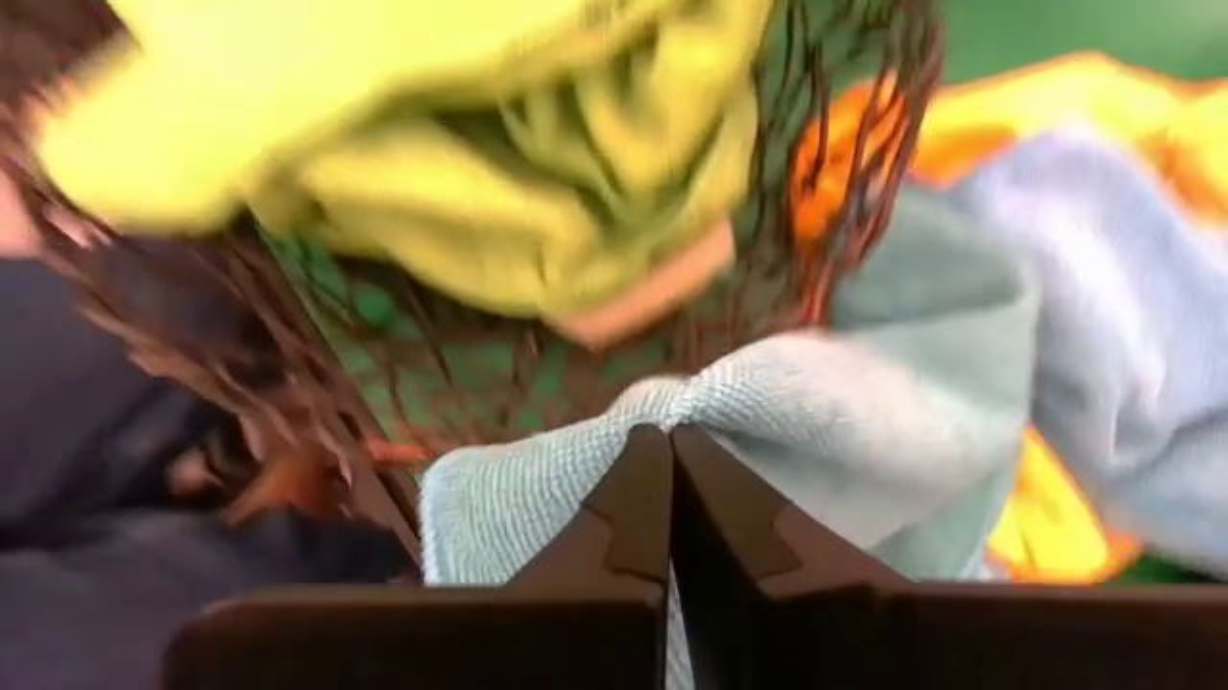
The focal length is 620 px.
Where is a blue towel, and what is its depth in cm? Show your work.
Pixel: (1077, 202)
Opposite edges: (1057, 132), (1216, 572)
Apparent size = sqrt((1216 - 1057)^2 + (572 - 132)^2) = 468 px
True size ≈ 18.1 cm
Distance from the camera = focal length * true size / apparent size = 620 * 18.1 / 468 = 24.0 cm
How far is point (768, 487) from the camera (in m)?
0.075
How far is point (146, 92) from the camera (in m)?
0.181
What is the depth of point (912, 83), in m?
0.207
